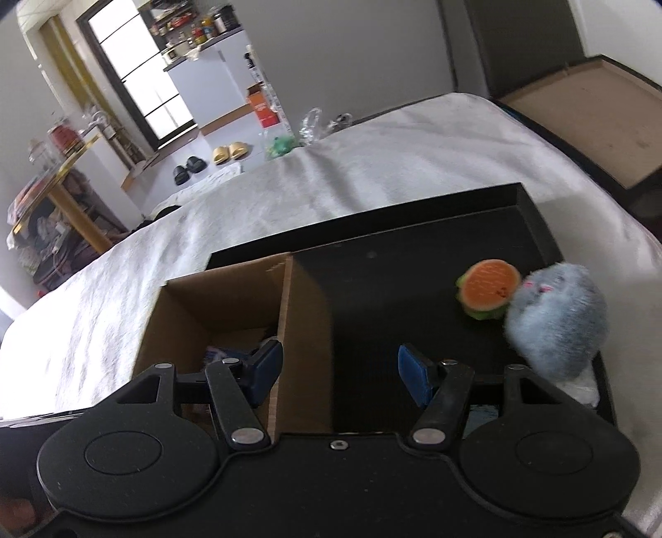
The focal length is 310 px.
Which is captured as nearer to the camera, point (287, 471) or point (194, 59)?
point (287, 471)

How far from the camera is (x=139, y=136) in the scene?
2.299 m

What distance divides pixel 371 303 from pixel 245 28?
1.277 metres

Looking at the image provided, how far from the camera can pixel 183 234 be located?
50.1 cm

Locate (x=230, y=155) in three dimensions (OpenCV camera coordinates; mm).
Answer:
(-664, -720, 1688)

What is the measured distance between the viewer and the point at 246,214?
18.42 inches

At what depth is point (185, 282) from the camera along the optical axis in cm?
25.6

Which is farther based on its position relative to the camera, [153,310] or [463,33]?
[463,33]

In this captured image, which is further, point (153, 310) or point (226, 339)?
point (226, 339)

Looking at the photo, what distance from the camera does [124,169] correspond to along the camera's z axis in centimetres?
218.5

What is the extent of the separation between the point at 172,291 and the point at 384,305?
0.666 feet

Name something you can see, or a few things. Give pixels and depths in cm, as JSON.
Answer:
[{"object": "box", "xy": [223, 301], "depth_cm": 27.1}, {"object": "plush burger", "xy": [488, 285], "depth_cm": 22.9}, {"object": "grey plush toy", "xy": [558, 318], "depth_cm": 14.5}, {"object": "bare black tray", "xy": [393, 289], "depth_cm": 29.0}]

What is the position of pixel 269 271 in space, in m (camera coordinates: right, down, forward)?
(-0.055, -0.002, 0.237)

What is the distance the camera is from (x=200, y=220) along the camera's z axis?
0.507 m

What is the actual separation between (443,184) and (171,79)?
8.033 feet

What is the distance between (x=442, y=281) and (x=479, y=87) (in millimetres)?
1302

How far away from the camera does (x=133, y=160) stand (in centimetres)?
234.3

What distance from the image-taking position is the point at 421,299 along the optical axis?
0.274m
